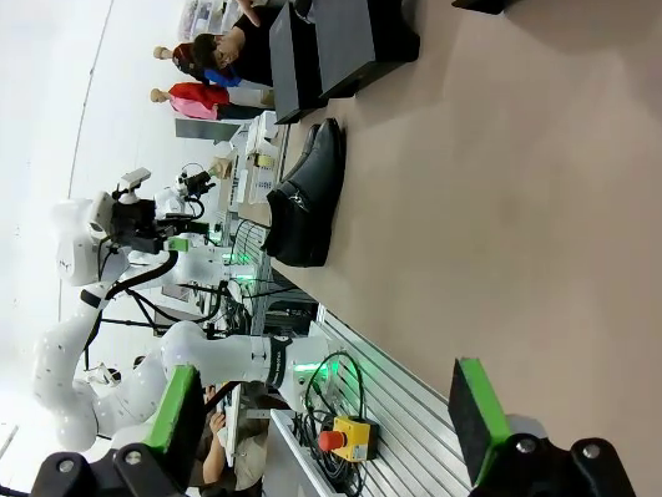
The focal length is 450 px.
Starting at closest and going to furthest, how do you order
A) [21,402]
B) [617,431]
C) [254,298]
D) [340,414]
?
[617,431] → [340,414] → [254,298] → [21,402]

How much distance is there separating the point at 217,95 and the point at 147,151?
1.02 m

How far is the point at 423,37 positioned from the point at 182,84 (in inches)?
185.58

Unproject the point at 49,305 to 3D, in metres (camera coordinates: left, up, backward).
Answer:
(3.096, -0.637, -4.277)

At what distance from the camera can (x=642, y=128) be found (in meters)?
0.24

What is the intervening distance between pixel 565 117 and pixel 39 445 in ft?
14.79

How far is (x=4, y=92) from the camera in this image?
156.02 inches

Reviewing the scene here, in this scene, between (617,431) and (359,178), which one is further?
(359,178)

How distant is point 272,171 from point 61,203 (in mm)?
1314

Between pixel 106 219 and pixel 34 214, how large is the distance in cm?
446.8

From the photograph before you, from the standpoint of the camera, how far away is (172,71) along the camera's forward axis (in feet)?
15.74

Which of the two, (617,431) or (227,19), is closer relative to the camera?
(617,431)

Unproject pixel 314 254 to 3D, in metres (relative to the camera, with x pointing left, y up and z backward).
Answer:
(0.028, -0.011, -0.787)

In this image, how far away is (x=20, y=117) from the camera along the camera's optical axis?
4.08 meters

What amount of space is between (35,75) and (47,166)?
112.2 cm

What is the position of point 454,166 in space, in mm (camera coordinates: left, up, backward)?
(-131, 87, -462)

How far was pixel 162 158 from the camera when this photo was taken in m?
4.79

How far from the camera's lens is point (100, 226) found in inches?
29.39

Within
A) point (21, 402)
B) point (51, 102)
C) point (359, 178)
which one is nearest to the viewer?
point (359, 178)

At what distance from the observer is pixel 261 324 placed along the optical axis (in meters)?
2.12

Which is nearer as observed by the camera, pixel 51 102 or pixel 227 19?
pixel 51 102

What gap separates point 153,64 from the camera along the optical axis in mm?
4707

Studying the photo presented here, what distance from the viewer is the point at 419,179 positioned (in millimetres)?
529
